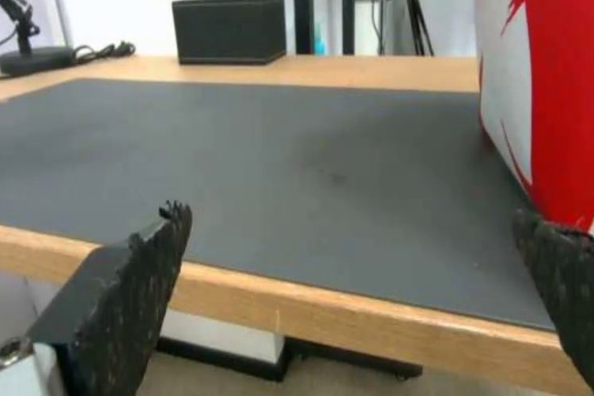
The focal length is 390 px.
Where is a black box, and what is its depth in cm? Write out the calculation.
Location: (219, 30)
Opposite edges: (175, 34), (285, 28)
Size in pixels = √((285 − 175)² + (34 − 28)²) = 110 px
Real size ≈ 22.5 cm
Distance from the camera = focal length × real size / size in pixels = 390 × 22.5 / 110 = 79.8 cm
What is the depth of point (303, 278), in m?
0.242
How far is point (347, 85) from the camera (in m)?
0.604
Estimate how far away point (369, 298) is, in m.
0.226
